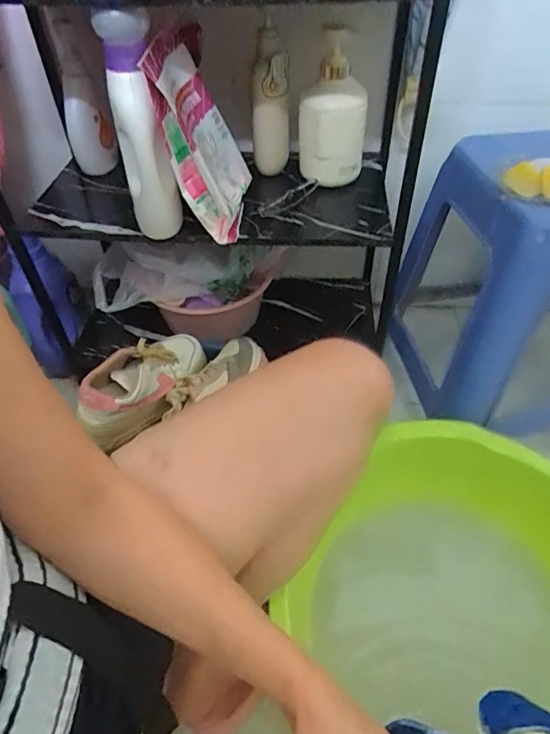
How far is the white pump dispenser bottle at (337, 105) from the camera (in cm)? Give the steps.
Edge pixels: (333, 22), (333, 188)
True span ≈ 25.3 cm
Span in pixels = 188 − 22 = 166 px
Focal length ≈ 480 px
Depth = focal length × true span / span in pixels = 480 × 25.3 / 166 = 73.2 cm
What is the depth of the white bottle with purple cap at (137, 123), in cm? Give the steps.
Edge pixels: (117, 10), (169, 239)
True span ≈ 29.0 cm
Span in pixels = √((169 − 117)² + (239 − 10)²) = 235 px
Depth = focal length × true span / span in pixels = 480 × 29.0 / 235 = 59.2 cm
